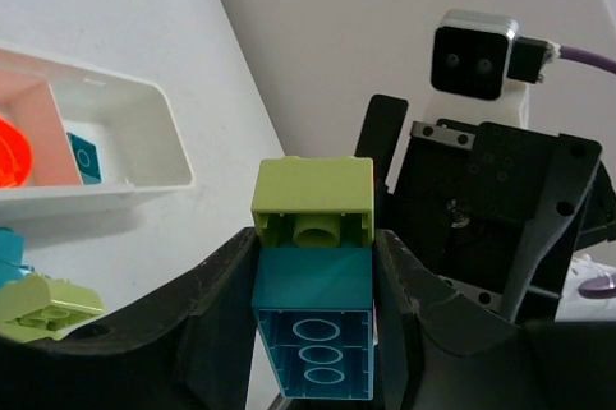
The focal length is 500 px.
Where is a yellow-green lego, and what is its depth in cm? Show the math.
Position in the image: (311, 202)
Edge pixels: (252, 202), (373, 202)
Span in pixels = 373 - 252 = 121 px
Real span ≈ 3.2 cm
Depth = focal length × real span / span in pixels = 500 × 3.2 / 121 = 13.2 cm
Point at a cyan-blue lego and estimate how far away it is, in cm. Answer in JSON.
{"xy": [311, 291], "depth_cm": 13.2}
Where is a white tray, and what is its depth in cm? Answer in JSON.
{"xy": [53, 96], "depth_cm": 33.4}
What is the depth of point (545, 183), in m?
0.225
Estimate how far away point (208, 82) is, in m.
0.662
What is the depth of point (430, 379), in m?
0.063
